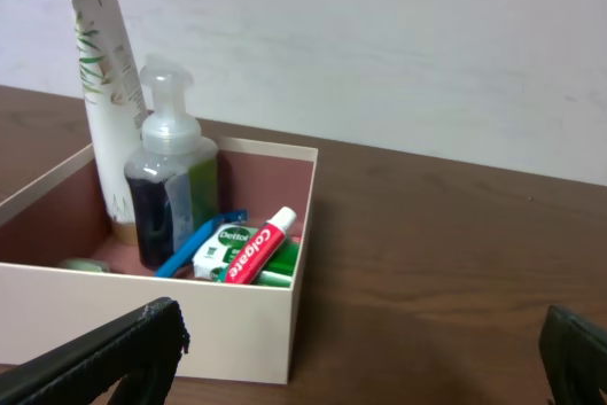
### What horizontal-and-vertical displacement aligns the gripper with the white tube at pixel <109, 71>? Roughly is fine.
left: 7 in, up: 2 in

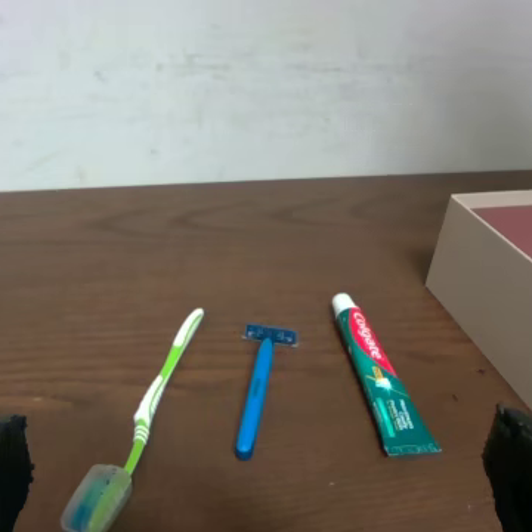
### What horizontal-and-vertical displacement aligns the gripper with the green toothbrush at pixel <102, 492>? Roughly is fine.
left: 3 in, down: 6 in

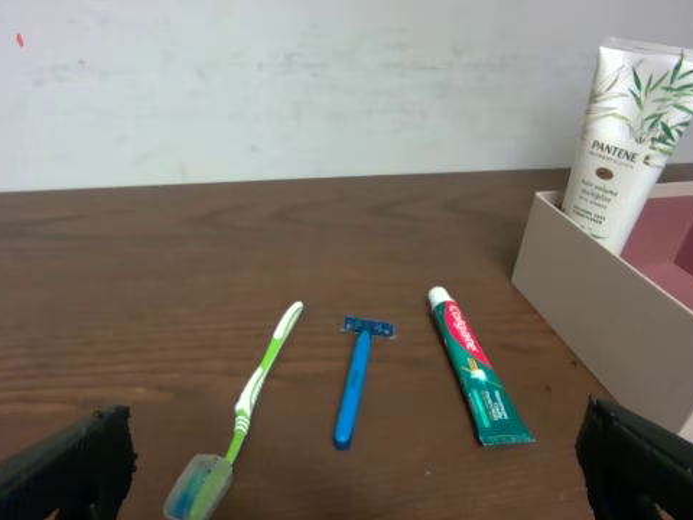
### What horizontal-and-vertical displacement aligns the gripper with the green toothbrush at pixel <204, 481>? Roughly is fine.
left: 3 in, down: 6 in

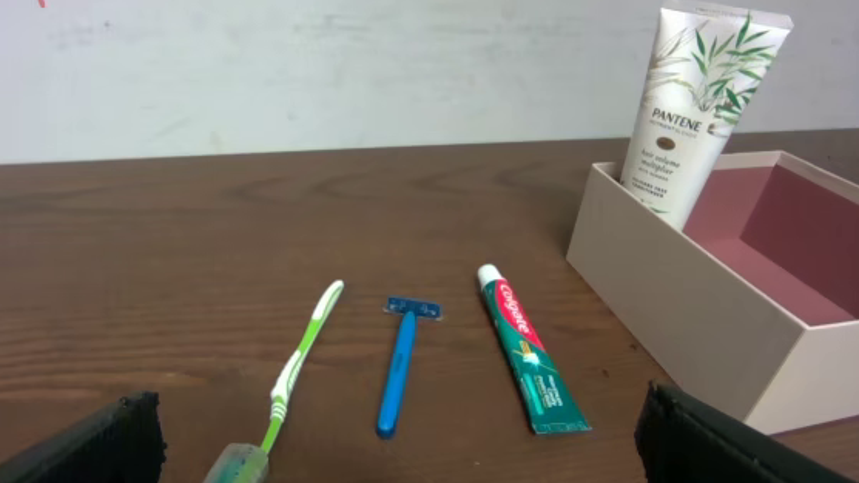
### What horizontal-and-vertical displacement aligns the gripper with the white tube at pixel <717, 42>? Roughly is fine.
right: 8 in, up: 2 in

